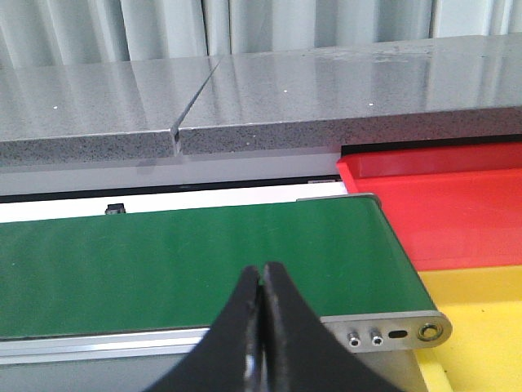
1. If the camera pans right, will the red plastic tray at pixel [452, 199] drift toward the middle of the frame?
Yes.
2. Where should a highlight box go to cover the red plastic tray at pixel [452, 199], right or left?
Right.
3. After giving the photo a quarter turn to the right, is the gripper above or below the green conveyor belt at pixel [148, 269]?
Below.
